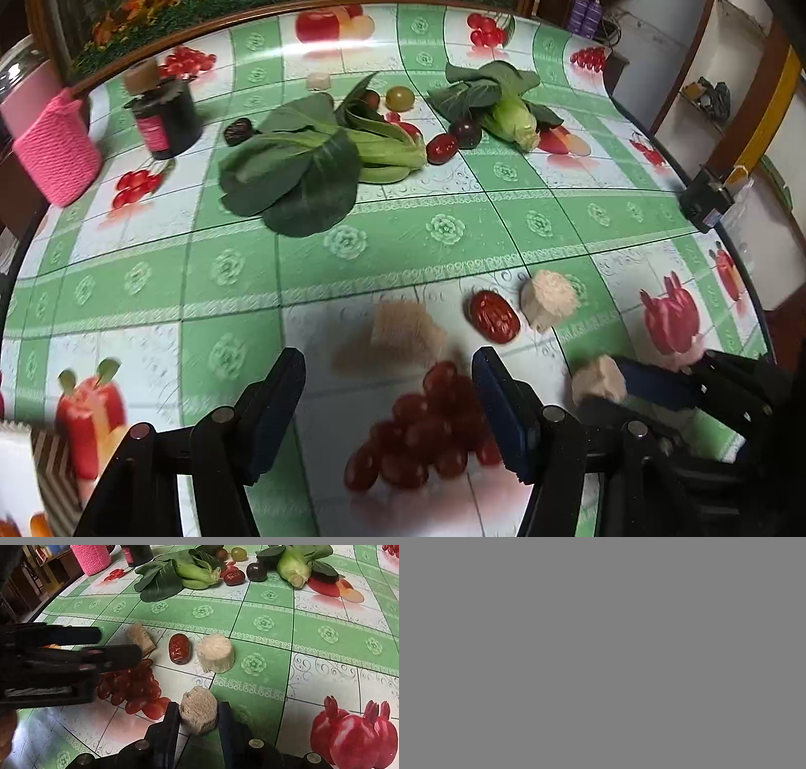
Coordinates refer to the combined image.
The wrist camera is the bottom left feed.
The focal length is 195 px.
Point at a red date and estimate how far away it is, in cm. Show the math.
Position in the image: (180, 649)
Edges: (180, 633), (180, 664)
Apparent size = 664 - 633 = 31 px
Physical size: about 2.8 cm
Depth = focal length * physical size / apparent size = 195 * 2.8 / 31 = 17.6 cm
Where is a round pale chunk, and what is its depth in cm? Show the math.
Position in the image: (215, 653)
Edges: (209, 635), (222, 673)
Apparent size = sqrt((222 - 209)^2 + (673 - 635)^2) = 40 px
Physical size: about 3.2 cm
Depth = focal length * physical size / apparent size = 195 * 3.2 / 40 = 15.6 cm
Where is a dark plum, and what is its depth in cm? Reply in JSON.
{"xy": [256, 572], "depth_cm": 22.3}
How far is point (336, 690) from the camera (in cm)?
12.4
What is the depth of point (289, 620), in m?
0.180
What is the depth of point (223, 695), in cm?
14.4
